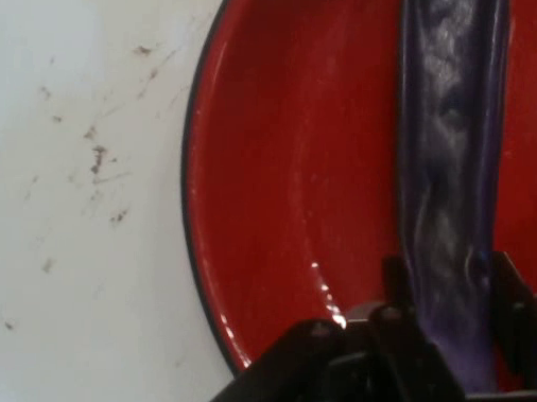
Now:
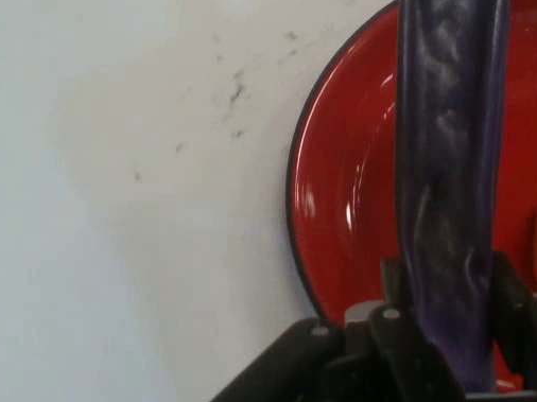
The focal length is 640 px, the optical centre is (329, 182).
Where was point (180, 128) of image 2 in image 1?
[41, 237]
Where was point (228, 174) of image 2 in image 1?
[127, 278]
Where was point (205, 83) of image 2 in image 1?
[51, 161]
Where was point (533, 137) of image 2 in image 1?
[528, 71]
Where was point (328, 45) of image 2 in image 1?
[196, 45]
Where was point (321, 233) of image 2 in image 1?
[276, 328]
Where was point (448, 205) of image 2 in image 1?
moved
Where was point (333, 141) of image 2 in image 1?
[247, 185]
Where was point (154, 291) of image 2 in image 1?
out of view
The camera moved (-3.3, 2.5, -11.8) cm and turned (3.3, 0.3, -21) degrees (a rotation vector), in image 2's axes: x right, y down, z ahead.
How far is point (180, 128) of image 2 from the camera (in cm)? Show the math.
Match in image 1: (41, 237)
Lens distortion: small
Without the rotation = (41, 237) rotated by (-3.3, -0.3, 21) degrees = (29, 165)
Parallax in x = 29 - 180 = -151 px
Pixels from centre = 29 - 329 = -300 px
Depth = (focal length · move right - pixels from centre · move ahead) / parallax = (640 · (-3.3) - (-300) · (-11.8)) / (-151) = (-2112 - 3540) / (-151) = -5652 / (-151) = 37.4 cm
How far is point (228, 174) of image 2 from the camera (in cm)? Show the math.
Match in image 1: (127, 278)
Lens distortion: small
Without the rotation = (127, 278) rotated by (-3.3, -0.3, 21) degrees = (94, 235)
Parallax in x = 94 - 228 = -134 px
Pixels from centre = 94 - 329 = -235 px
Depth = (focal length · move right - pixels from centre · move ahead) / parallax = (640 · (-3.3) - (-235) · (-11.8)) / (-134) = (-2112 - 2773) / (-134) = -4885 / (-134) = 36.5 cm
